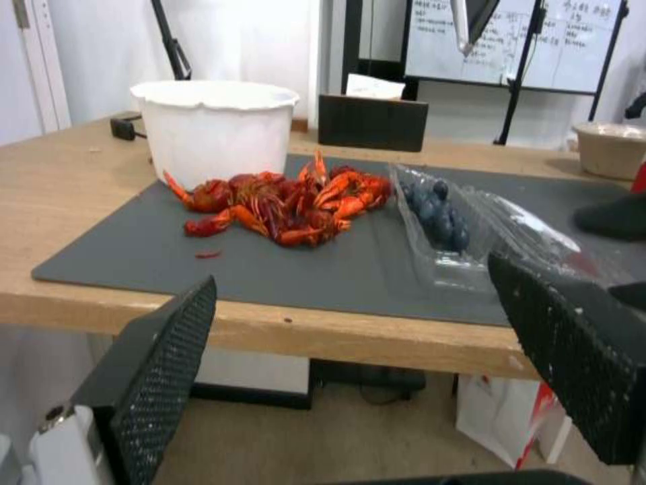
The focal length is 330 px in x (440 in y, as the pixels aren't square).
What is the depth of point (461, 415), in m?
1.128
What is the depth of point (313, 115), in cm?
81.9
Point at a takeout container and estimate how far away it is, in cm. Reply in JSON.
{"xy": [209, 128], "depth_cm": 39.2}
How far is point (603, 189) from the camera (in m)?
0.585
